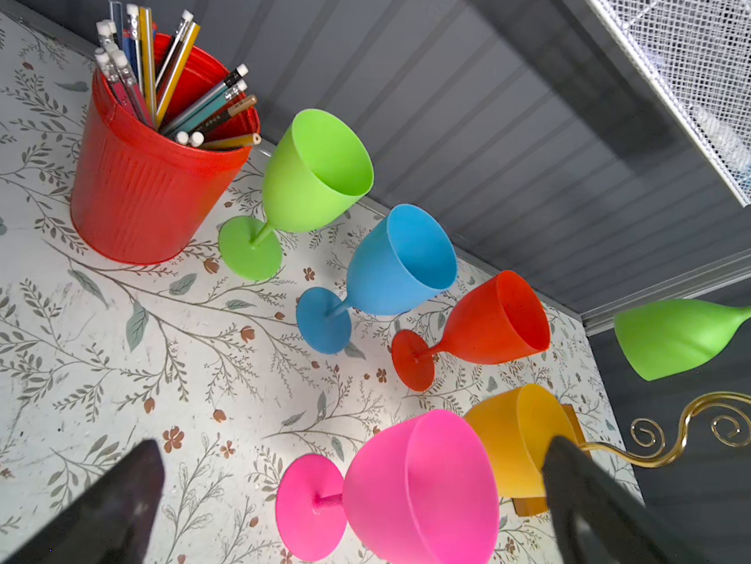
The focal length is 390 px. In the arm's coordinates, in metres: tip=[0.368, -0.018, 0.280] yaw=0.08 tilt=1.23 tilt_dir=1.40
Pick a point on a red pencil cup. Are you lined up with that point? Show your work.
Red pencil cup: at (150, 185)
Spot straight below the gripper: (126, 538)
Offset right in the image ~ -0.066 m (as if seen from straight overhead; perspective puts the point's pixel right of the landing spot)
Offset up in the image ~ 0.178 m
Image right, in the arm's axes = (cos(yaw), sin(yaw)) = (cos(0.08), sin(0.08)) = (0.997, 0.080)
Image up, in the arm's axes = (-sin(yaw), cos(yaw)) = (-0.080, 0.997)
Move = offset right * image right + offset up * image up = -0.066 * (0.997, 0.080) + 0.178 * (-0.080, 0.997) = (-0.080, 0.172) m
Target = tip + move = (0.368, -0.018) + (-0.080, 0.172) = (0.288, 0.154) m
Distance to move = sqrt((-0.080)**2 + 0.172**2) = 0.190 m
Lined up (within 0.02 m)? 0.190 >= 0.02, so no
